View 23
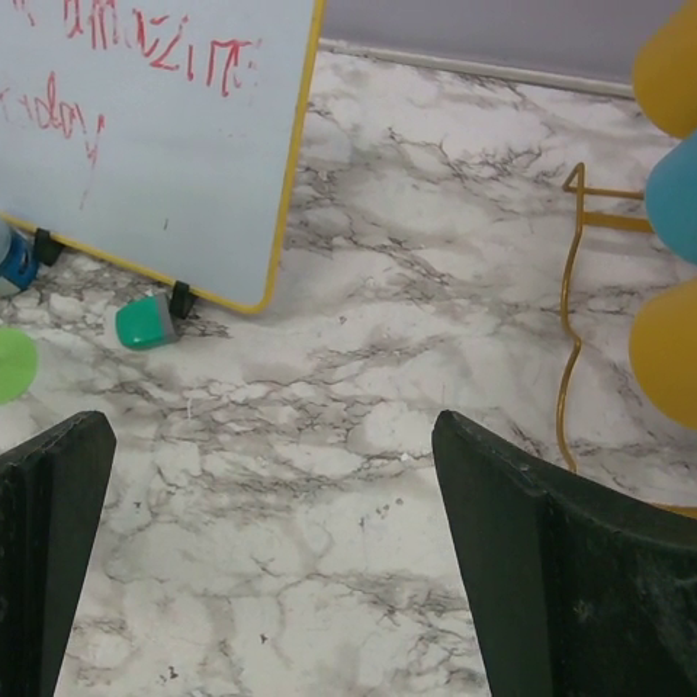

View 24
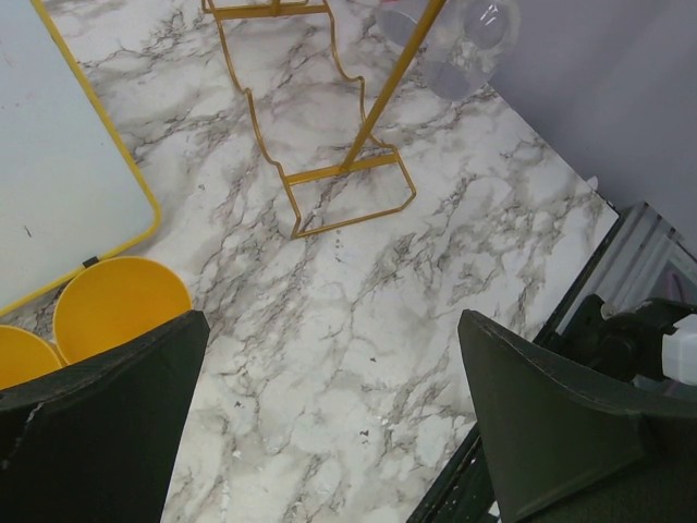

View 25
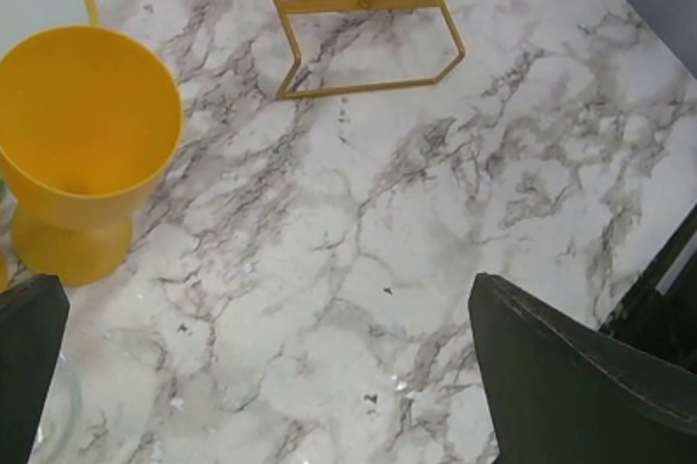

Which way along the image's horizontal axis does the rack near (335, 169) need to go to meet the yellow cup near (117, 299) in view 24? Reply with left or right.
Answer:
Left.
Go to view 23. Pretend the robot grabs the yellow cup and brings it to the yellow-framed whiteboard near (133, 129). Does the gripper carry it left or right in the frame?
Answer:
Left.
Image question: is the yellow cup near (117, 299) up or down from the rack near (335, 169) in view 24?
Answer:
Down.
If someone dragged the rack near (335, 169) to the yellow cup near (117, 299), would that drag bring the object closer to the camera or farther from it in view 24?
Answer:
Closer.
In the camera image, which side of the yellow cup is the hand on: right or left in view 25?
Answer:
Right.
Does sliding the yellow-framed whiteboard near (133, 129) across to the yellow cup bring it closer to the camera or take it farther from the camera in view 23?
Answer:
Closer.
